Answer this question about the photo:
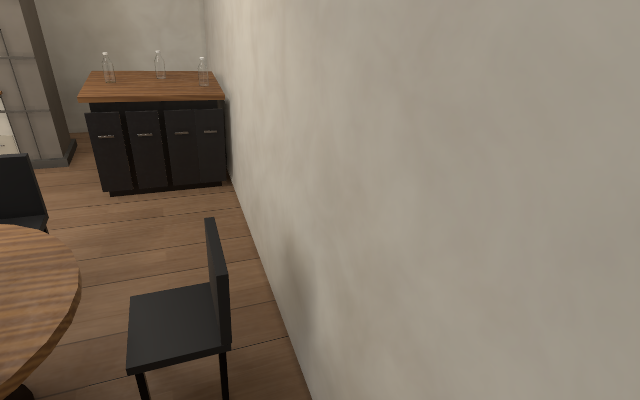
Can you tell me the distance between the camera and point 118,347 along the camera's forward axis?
2.22 meters

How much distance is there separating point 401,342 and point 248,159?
2.21m

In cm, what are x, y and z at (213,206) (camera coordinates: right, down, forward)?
(-102.3, 6.2, 362.4)

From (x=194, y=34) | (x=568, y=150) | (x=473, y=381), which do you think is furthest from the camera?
(x=194, y=34)

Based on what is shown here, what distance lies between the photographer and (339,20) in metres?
1.22

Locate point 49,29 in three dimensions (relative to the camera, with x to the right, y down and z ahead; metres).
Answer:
(-3.056, -1.926, 4.260)

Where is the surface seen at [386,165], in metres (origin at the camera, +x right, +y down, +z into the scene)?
(0.185, -0.096, 1.047)

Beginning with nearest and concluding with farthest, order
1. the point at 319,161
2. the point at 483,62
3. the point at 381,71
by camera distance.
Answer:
the point at 483,62
the point at 381,71
the point at 319,161

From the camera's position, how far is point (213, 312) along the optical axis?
6.201 ft

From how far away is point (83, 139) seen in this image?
185.57 inches

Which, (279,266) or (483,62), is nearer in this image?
(483,62)

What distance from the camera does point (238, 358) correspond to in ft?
7.29

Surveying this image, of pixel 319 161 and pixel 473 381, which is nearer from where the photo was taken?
pixel 473 381

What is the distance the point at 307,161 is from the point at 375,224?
0.62m

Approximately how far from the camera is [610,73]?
0.49 metres

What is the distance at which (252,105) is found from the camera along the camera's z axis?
262.5cm

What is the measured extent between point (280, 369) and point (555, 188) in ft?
6.48

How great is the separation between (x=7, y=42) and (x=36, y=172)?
124.8 centimetres

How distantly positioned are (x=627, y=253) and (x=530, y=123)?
0.771 feet

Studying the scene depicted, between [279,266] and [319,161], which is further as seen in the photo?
[279,266]

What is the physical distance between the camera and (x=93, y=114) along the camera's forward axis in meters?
3.18

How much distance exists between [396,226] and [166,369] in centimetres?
176.5

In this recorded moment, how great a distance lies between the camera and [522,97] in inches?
24.46
